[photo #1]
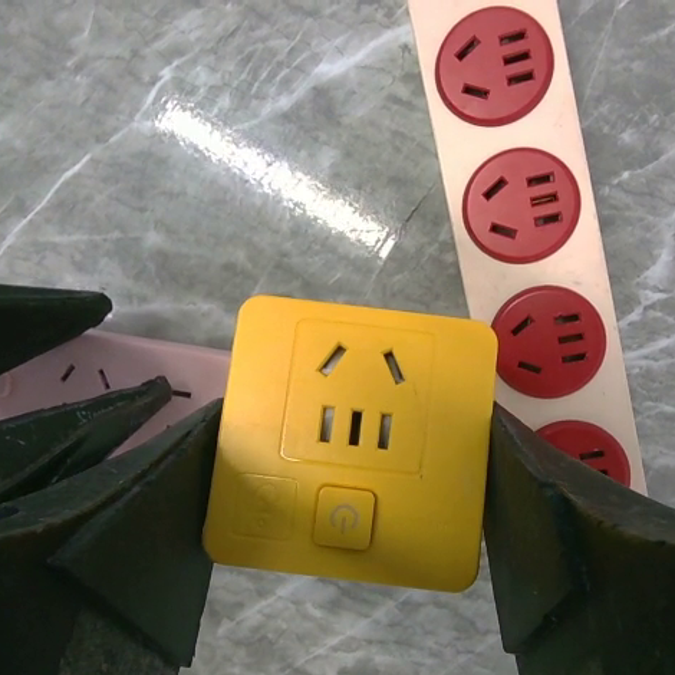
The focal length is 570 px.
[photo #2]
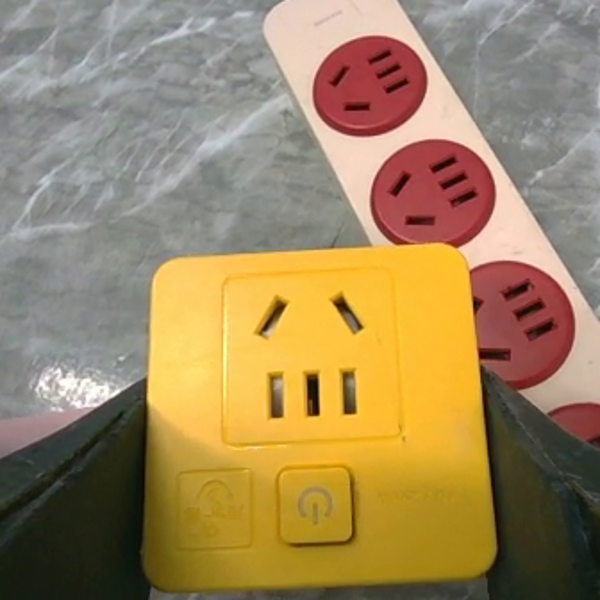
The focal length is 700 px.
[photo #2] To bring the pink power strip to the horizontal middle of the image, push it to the left.
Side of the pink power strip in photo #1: left.
